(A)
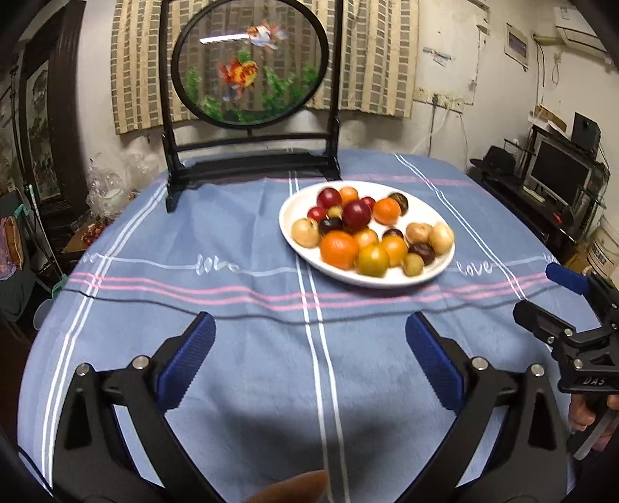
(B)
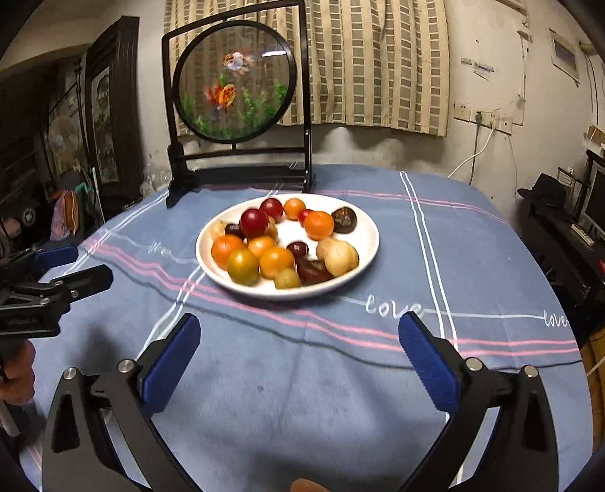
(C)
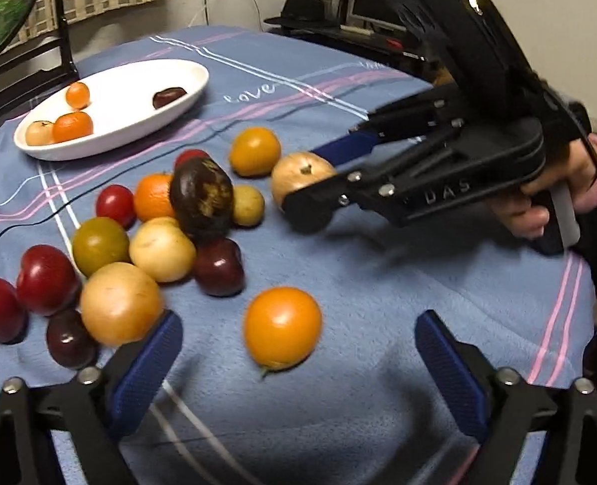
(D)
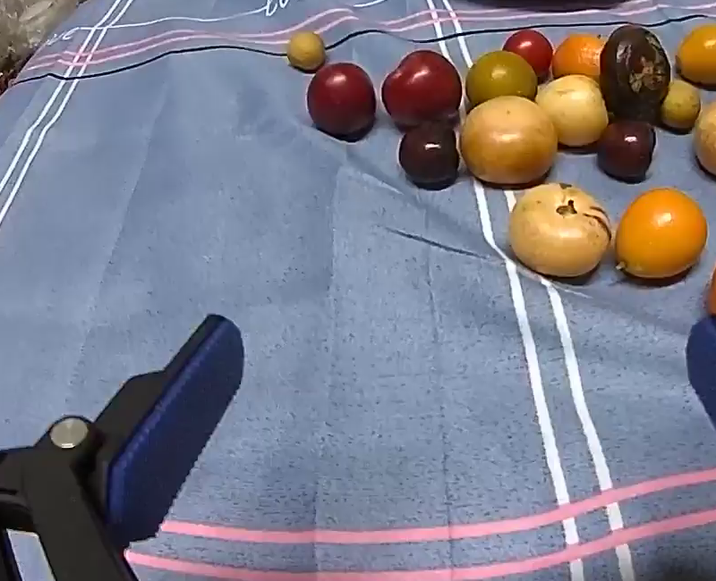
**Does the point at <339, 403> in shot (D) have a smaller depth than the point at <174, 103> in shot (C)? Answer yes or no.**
Yes.

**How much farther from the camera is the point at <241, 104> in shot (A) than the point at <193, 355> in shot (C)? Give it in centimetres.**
24.7 centimeters.

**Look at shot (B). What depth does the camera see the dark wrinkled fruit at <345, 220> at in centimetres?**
Around 35.7 centimeters.

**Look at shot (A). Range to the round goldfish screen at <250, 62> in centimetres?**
Around 33.6 centimeters.

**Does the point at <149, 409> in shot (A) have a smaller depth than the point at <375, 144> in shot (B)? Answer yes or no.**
Yes.

